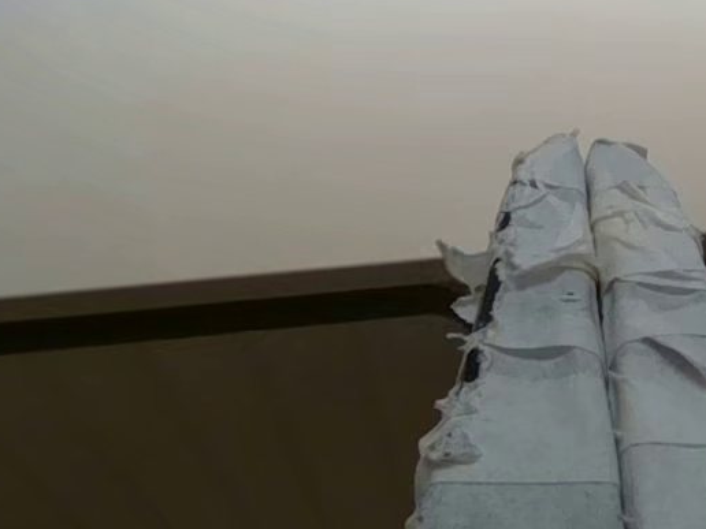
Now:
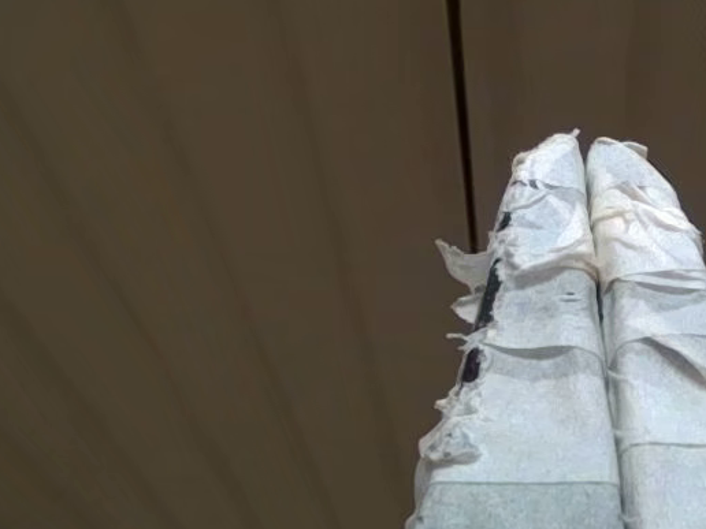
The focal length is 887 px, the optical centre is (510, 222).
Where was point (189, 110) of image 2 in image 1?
[310, 407]
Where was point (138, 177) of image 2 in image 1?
[269, 440]
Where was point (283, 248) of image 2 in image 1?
[363, 472]
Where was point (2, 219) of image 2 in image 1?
[170, 462]
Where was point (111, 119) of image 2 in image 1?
[257, 413]
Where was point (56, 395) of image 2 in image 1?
out of view
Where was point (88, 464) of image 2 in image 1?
out of view
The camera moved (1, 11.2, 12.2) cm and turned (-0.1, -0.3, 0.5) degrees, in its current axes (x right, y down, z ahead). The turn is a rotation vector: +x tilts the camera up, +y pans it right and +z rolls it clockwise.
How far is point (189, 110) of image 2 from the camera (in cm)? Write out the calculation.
In image 1: (310, 407)
Lens distortion: small
Without the rotation = (310, 407) rotated by (0.1, 0.3, -0.5) degrees = (317, 407)
Shift in y = 407 - 110 = 297 px
Pixels from centre = 407 - 222 = 185 px
Depth = (focal length · move down - pixels from centre · move ahead) / shift = (887 · 11.2 - 185 · 12.2) / 297 = (9934.4 - 2257) / 297 = 7677.4 / 297 = 25.8 cm
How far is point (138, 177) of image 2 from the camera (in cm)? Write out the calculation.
In image 1: (269, 440)
Lens distortion: small
Without the rotation = (269, 440) rotated by (0.1, 0.3, -0.5) degrees = (276, 440)
Shift in y = 440 - 177 = 263 px
Pixels from centre = 440 - 222 = 218 px
Depth = (focal length · move down - pixels from centre · move ahead) / shift = (887 · 11.2 - 218 · 12.2) / 263 = (9934.4 - 2659.6) / 263 = 7274.8 / 263 = 27.7 cm
